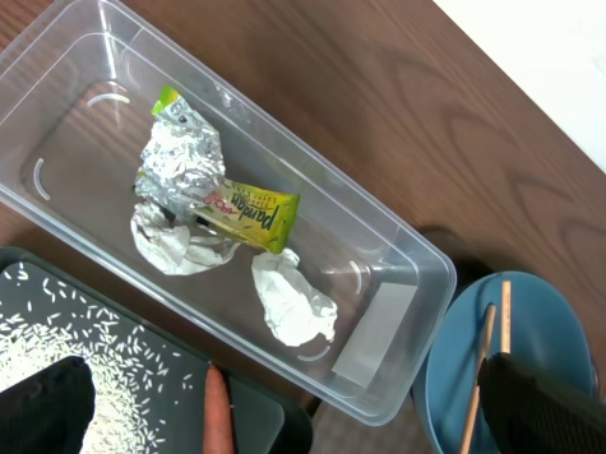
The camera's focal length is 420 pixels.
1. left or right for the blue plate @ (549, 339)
Right, as far as I can tell.
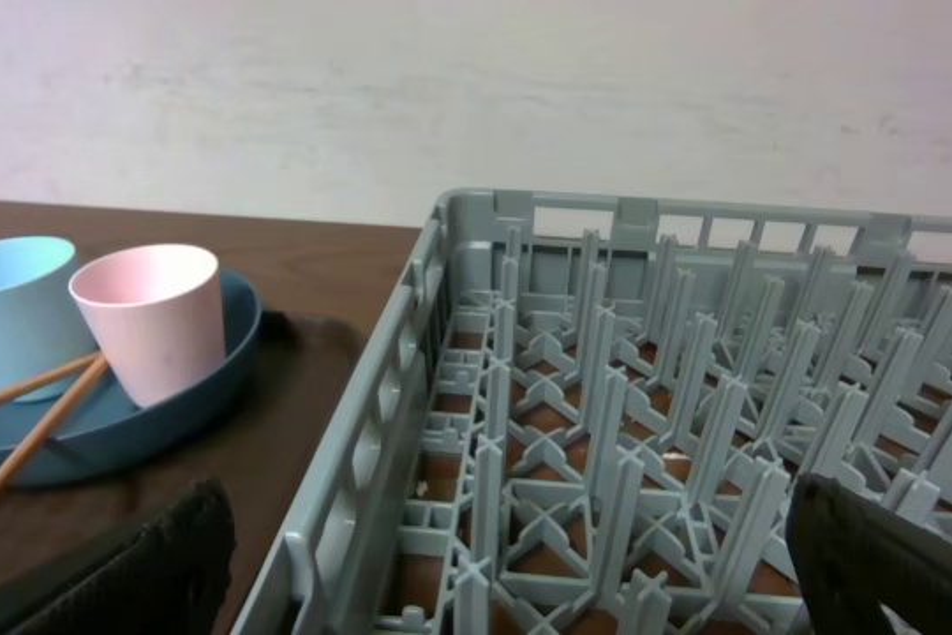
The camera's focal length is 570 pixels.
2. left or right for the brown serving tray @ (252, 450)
Left, as far as I can tell.
